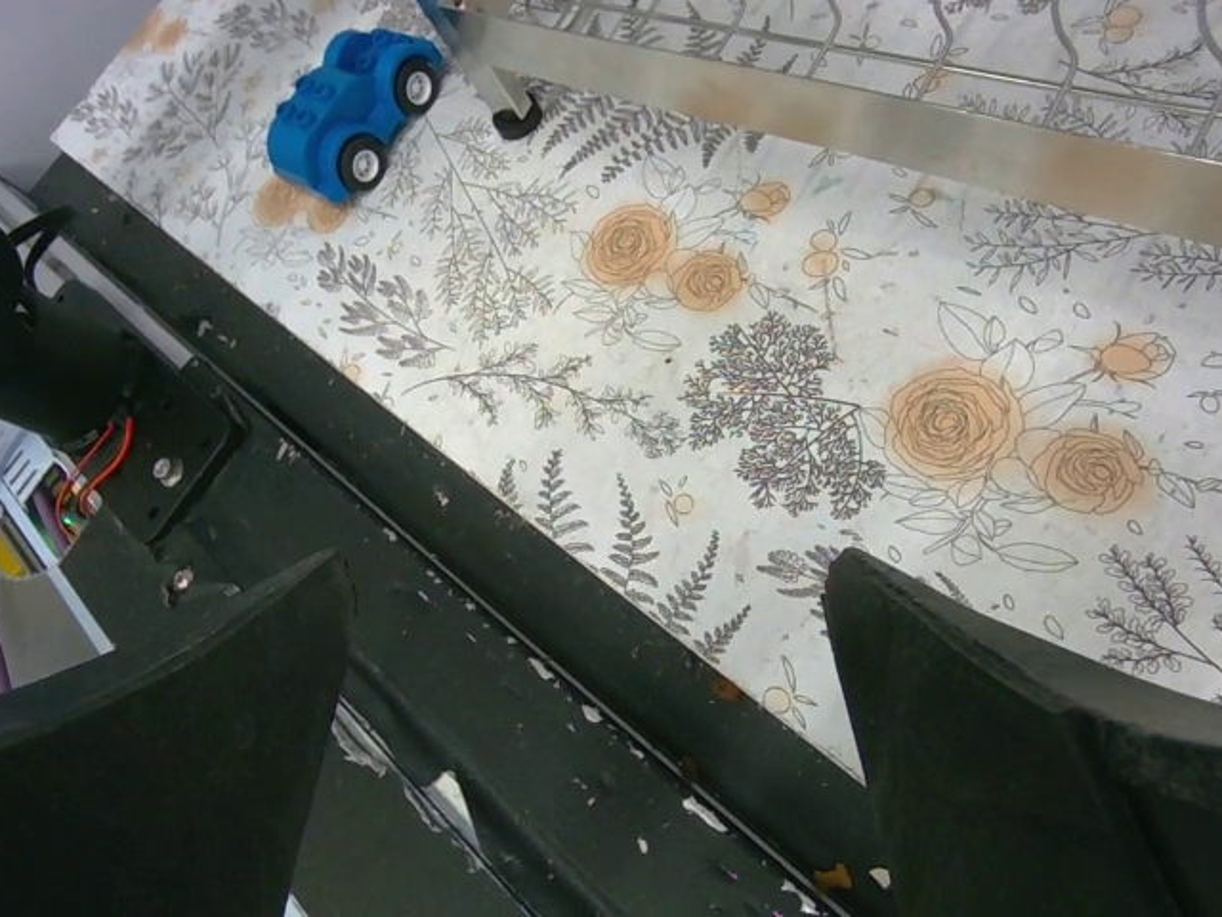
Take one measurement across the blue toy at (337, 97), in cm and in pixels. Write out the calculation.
Real size ~ 5.1 cm
Endpoints: (304, 75), (396, 136)
Size in the image = sqrt((396 - 304)**2 + (136 - 75)**2) = 110 px
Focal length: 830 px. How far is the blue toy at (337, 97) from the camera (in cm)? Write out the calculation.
Distance from the camera = focal length * real size / size in the image = 830 * 5.1 / 110 = 38.5 cm
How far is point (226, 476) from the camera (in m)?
0.38
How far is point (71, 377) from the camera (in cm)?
38.0
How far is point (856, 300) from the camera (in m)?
0.29
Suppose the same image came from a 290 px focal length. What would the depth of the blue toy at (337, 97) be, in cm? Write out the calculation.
Distance from the camera = focal length * real size / size in the image = 290 * 5.1 / 110 = 13.4 cm
